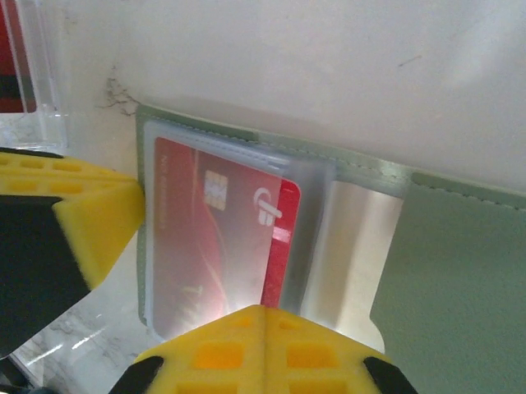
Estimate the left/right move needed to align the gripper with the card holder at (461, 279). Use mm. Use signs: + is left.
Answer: -47
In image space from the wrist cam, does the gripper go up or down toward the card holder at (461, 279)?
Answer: up
